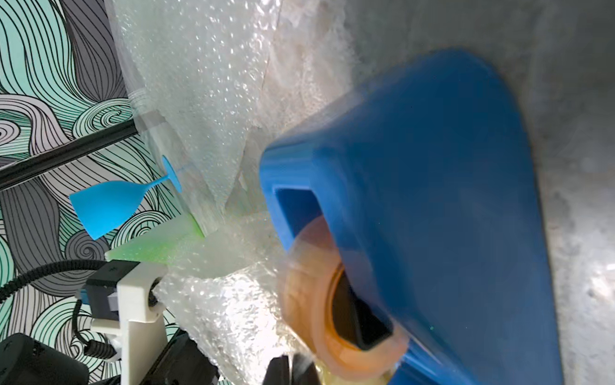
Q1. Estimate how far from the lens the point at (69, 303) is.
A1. Around 66 cm.

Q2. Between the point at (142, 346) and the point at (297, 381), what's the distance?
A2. Around 19 cm.

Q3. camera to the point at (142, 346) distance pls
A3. Around 22 cm.

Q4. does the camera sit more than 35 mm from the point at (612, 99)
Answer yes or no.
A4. Yes.

